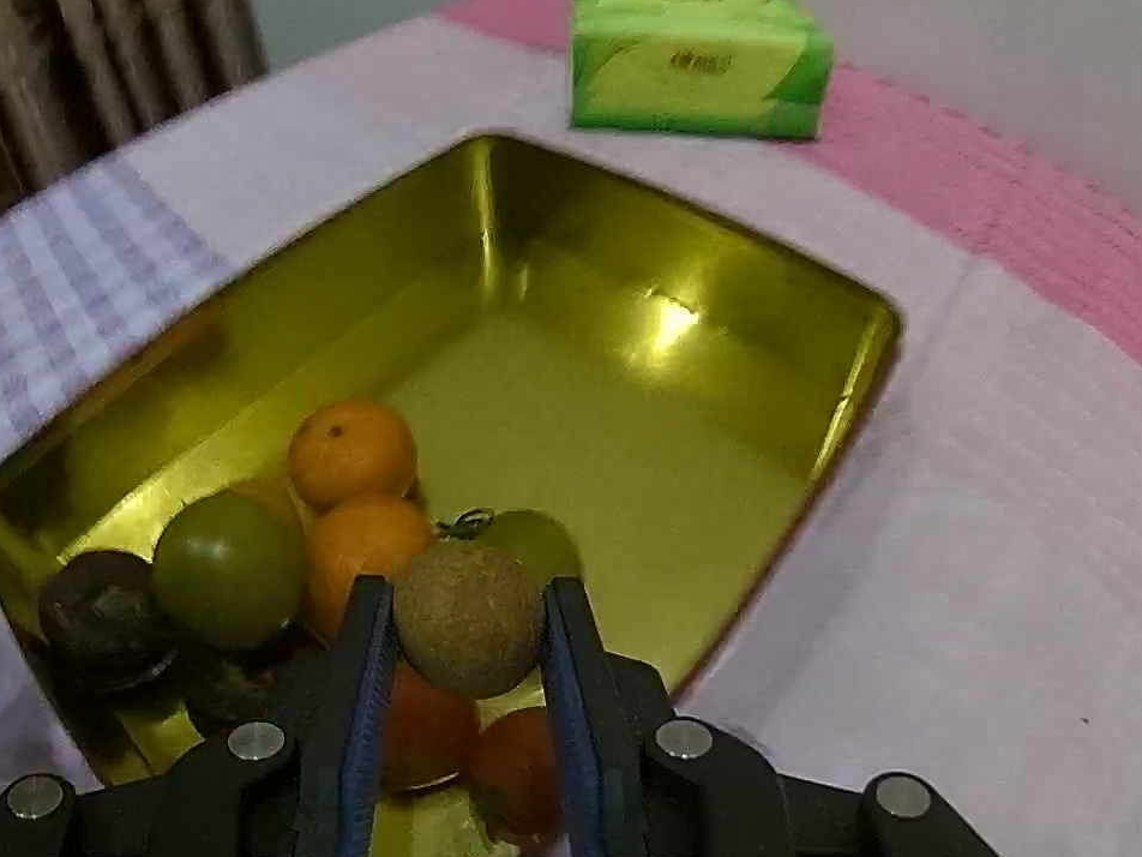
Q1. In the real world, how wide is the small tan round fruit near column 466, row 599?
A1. 2.2 centimeters.

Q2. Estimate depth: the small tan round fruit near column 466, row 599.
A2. 10.7 centimeters.

